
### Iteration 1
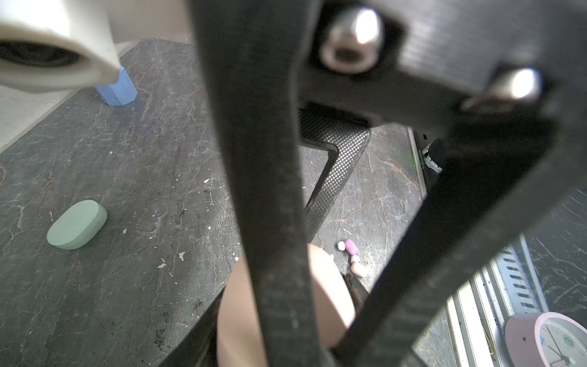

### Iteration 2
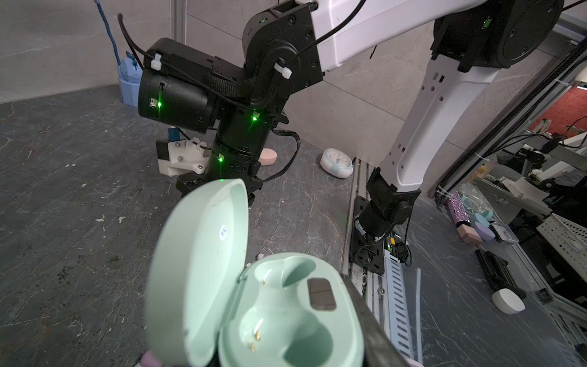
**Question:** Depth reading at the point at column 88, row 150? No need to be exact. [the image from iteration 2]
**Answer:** I'd say 377 millimeters.

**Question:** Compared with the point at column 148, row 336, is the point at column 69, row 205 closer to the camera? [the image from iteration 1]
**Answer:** no

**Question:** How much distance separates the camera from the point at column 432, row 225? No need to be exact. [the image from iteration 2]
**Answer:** Estimated at 586 millimeters.

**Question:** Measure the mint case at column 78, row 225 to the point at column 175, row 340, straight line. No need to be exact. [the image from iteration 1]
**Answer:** The distance is about 184 millimeters.

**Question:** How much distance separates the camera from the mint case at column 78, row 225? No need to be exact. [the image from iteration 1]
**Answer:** Estimated at 260 millimeters.

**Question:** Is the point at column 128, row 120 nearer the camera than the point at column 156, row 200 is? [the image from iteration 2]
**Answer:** no

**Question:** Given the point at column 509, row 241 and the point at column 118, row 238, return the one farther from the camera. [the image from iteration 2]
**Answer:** The point at column 509, row 241, by depth.

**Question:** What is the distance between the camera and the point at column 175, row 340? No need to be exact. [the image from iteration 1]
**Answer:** Around 226 millimeters.

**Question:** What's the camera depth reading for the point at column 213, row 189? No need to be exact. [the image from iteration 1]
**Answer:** About 331 millimeters.

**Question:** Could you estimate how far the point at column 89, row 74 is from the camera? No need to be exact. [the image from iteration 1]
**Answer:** About 64 millimeters from the camera.

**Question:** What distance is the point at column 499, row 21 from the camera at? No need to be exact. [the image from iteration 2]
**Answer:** It's about 199 millimeters away.

